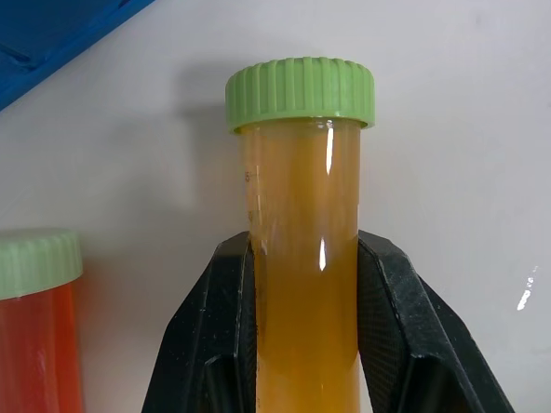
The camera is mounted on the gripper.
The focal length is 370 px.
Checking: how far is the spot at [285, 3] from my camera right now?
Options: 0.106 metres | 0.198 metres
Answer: 0.106 metres
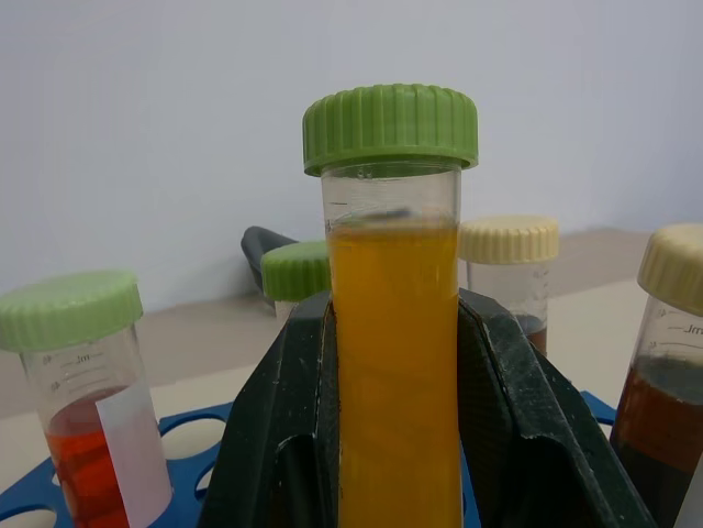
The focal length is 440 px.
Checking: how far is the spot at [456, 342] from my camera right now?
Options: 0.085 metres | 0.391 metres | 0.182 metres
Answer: 0.085 metres
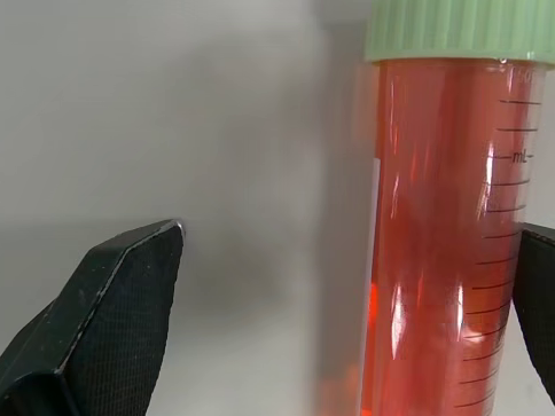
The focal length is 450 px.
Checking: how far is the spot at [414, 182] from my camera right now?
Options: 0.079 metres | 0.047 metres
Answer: 0.079 metres
